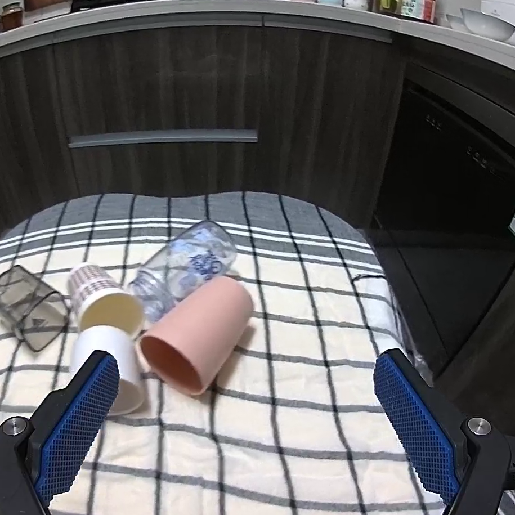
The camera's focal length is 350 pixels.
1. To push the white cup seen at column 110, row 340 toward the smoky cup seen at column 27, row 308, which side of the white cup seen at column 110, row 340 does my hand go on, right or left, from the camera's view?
right
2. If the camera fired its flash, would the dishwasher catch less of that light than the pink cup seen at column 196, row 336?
yes
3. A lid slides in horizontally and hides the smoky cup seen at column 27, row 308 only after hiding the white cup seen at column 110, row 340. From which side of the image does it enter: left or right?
right
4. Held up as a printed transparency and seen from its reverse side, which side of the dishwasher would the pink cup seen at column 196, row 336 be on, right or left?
right
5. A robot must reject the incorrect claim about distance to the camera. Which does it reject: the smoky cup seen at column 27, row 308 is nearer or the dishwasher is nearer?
the dishwasher is nearer
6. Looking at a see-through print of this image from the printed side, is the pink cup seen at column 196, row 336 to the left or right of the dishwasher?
left
